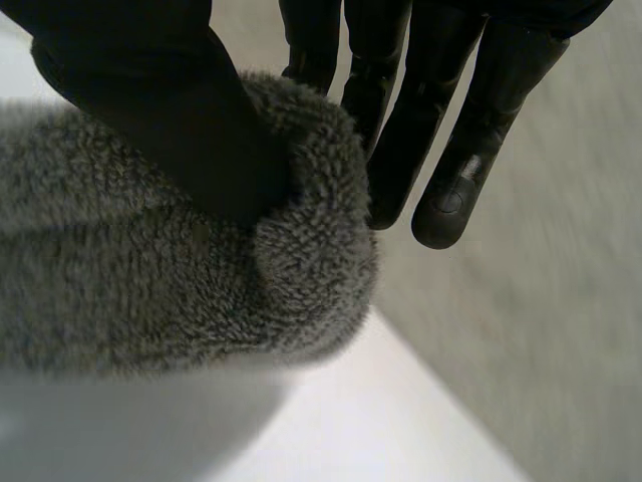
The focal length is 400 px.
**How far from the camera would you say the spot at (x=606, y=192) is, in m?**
0.517 m

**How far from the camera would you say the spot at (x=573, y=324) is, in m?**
0.543 m

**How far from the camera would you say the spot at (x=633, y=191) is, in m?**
0.506 m

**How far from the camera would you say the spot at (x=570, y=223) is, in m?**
0.535 m

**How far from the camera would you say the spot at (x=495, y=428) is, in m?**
0.588 m

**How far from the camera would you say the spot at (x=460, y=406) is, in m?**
0.601 m

